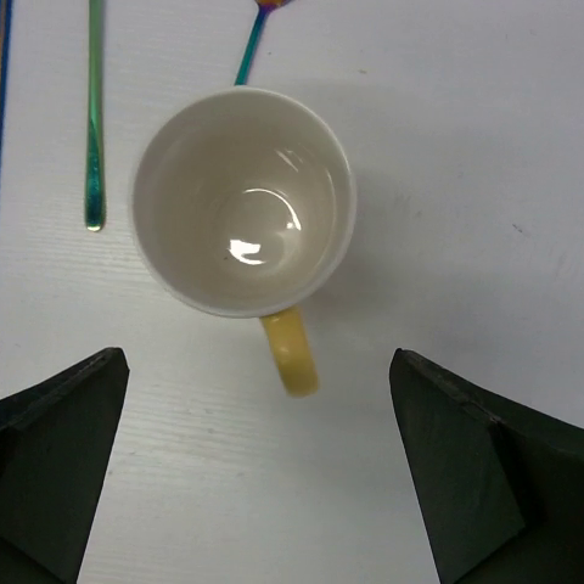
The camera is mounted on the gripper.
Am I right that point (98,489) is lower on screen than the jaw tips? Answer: Yes.
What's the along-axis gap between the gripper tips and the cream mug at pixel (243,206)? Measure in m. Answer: 0.126 m in the pointing direction.
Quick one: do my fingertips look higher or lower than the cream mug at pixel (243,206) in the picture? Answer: The fingertips are lower in the picture.
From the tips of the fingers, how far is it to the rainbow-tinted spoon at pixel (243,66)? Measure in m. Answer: Distance is 0.184 m.
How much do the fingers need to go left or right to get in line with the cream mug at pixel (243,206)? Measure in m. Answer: It's 0.007 m to the left.
